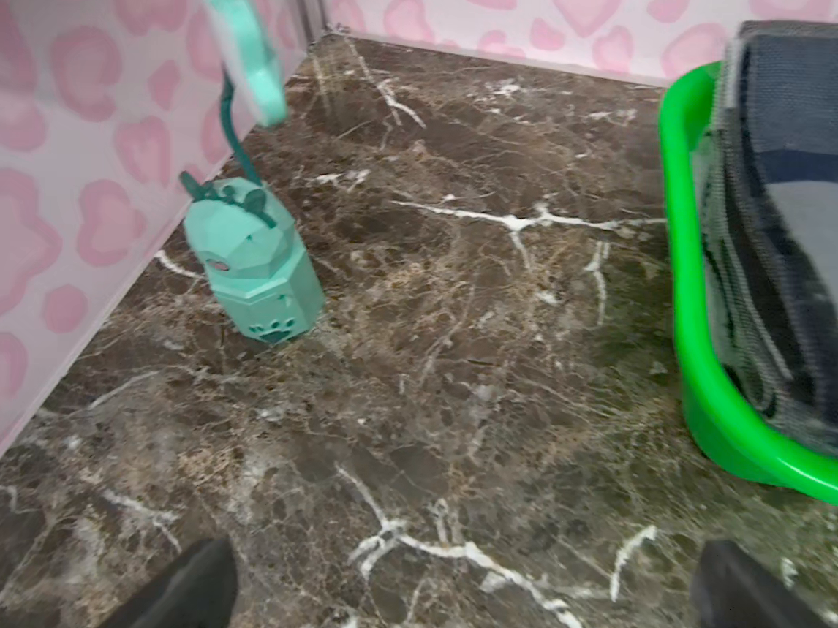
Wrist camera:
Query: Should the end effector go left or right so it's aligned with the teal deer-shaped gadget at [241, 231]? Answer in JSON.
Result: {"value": "left"}
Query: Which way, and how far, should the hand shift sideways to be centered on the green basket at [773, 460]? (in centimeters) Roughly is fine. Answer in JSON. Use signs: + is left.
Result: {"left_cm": -12}
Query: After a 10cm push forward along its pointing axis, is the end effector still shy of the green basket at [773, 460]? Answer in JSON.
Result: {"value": false}
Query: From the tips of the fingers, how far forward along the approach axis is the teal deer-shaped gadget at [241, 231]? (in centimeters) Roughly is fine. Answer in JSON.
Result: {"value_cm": 20}
